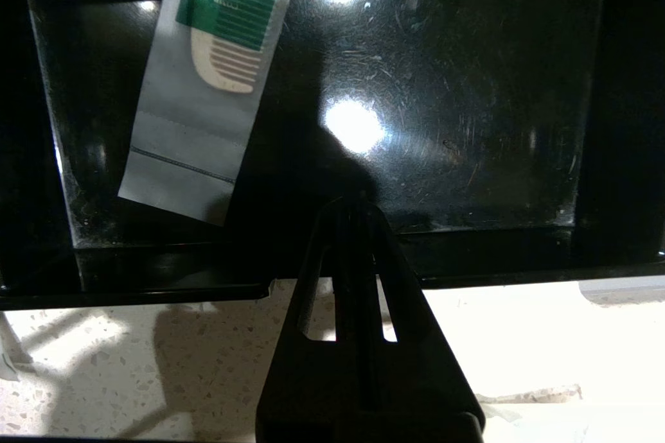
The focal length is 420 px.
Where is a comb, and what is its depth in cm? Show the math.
Location: (201, 105)
Opposite edges: (143, 79), (257, 112)
Size in the image = √((257 − 143)² + (112 − 79)²) = 119 px
True size ≈ 4.3 cm
Depth = focal length × true size ÷ size in the image = 420 × 4.3 ÷ 119 = 15.2 cm
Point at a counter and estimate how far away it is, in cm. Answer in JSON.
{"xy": [96, 369], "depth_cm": 18.4}
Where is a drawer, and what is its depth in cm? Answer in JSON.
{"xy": [481, 157], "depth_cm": 16.7}
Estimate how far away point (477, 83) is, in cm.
15.8
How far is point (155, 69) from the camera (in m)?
0.152
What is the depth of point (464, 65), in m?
0.156
